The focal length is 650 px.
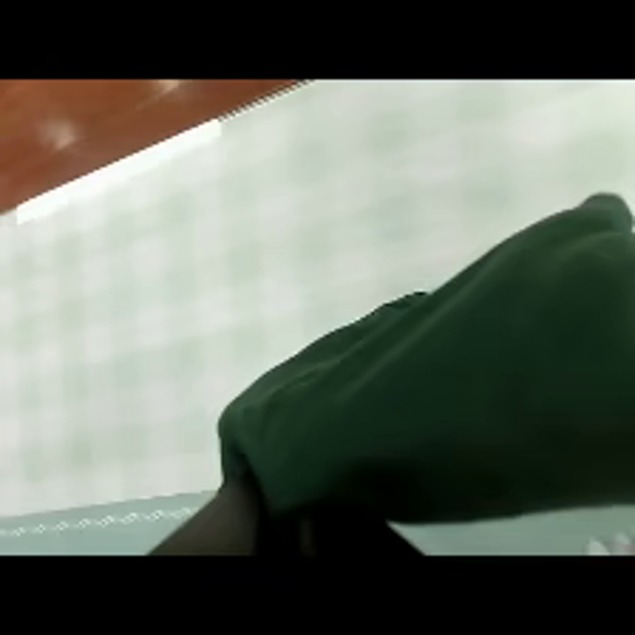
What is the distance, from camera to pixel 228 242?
2.163ft

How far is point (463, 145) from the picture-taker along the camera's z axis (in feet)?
1.81

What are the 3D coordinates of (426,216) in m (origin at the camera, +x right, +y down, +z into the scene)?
(0.130, -0.118, 0.561)

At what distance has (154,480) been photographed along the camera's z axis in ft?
2.25

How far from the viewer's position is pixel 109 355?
72.8 centimetres

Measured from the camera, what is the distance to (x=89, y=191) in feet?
2.49

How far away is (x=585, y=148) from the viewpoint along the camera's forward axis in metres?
0.51

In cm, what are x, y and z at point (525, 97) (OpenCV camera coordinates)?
(20.3, -20.7, 53.0)

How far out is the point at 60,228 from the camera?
77.7cm

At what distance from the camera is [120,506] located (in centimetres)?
70.7

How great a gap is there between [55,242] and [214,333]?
0.26 metres

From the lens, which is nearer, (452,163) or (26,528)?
(452,163)

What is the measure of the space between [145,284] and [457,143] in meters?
0.35

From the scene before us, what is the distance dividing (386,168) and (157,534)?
0.43 meters

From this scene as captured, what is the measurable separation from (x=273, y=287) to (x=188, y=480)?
216mm

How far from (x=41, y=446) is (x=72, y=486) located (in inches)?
2.69

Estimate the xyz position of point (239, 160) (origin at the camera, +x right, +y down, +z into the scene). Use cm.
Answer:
(-3.7, -19.6, 65.9)

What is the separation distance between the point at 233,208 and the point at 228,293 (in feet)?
0.28

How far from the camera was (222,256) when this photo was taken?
0.66 metres
